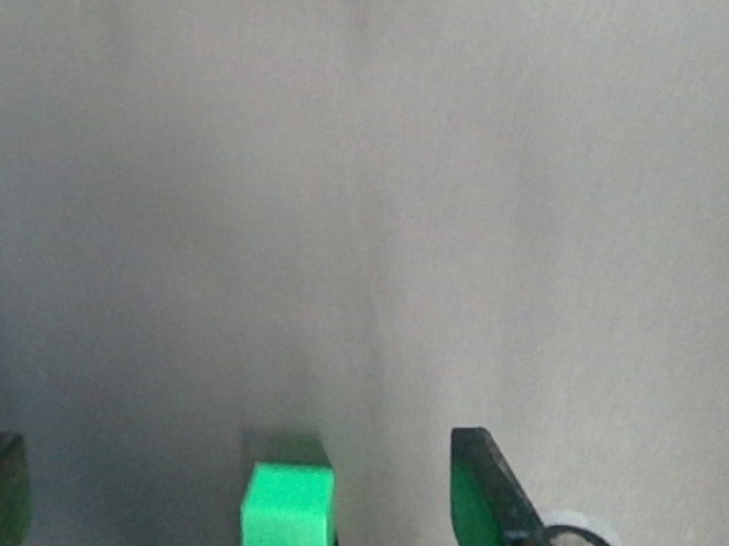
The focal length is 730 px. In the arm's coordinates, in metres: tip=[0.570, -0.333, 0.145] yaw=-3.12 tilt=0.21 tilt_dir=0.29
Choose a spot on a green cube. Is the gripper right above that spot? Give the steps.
Green cube: pixel (287, 526)
Spot straight below the gripper: (332, 302)
Offset right in the image ~ -0.012 m
Offset up in the image ~ -0.077 m
Image right, in the arm's axes = (cos(yaw), sin(yaw)) = (cos(-3.12), sin(-3.12)) = (-1.000, -0.022)
Image up, in the arm's axes = (-sin(yaw), cos(yaw)) = (0.022, -1.000)
Move = offset right * image right + offset up * image up = -0.012 * (-1.000, -0.022) + (-0.077) * (0.022, -1.000) = (0.010, 0.077) m
Goal = tip + move = (0.570, -0.333) + (0.010, 0.077) = (0.580, -0.256) m
Length of the move = sqrt(0.010**2 + 0.077**2) = 0.078 m
Lined up (within 0.02 m)? 0.078 >= 0.02, so no
